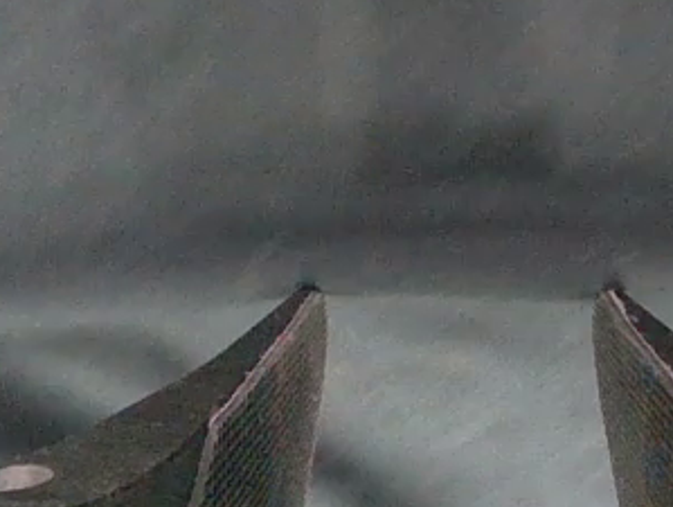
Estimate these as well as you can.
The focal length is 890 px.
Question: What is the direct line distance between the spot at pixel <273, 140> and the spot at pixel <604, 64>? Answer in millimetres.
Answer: ~54 millimetres

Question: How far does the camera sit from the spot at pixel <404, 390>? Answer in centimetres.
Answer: ~17.5 centimetres

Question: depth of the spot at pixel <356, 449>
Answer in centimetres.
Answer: ~18.4 centimetres

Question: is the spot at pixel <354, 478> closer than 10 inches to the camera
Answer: Yes

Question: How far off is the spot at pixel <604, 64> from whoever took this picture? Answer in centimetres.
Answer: ~13.0 centimetres

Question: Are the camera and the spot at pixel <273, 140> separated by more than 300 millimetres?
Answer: No

